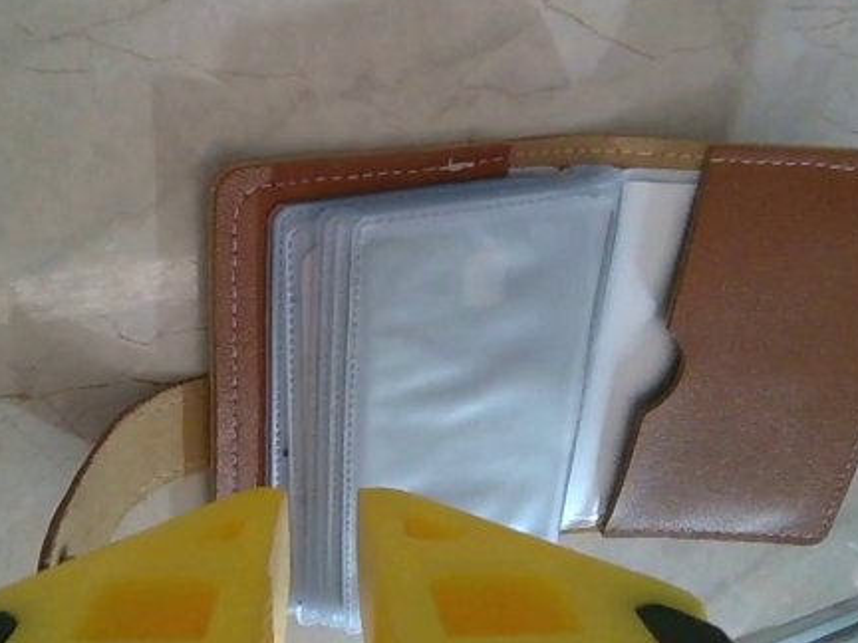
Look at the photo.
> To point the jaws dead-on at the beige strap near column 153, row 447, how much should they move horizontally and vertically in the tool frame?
left by 3.0 cm and down by 2.6 cm
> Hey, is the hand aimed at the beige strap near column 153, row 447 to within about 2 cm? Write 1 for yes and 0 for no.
0
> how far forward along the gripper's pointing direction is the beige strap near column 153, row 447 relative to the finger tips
4.3 cm
